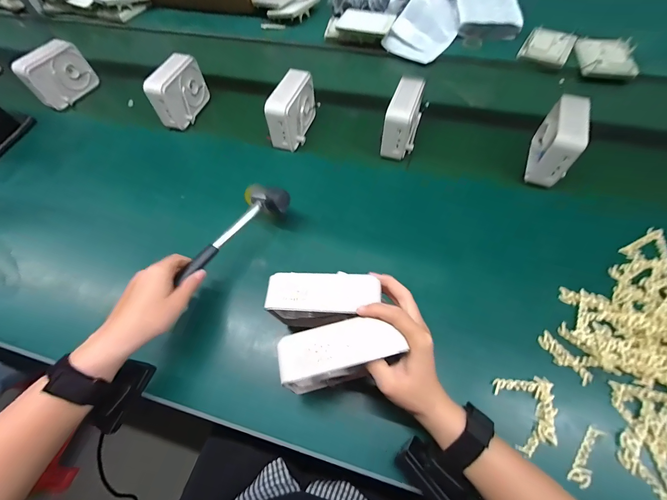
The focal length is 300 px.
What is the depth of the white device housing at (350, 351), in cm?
29.5
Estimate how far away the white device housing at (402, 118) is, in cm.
54.2
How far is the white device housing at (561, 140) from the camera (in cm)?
49.0
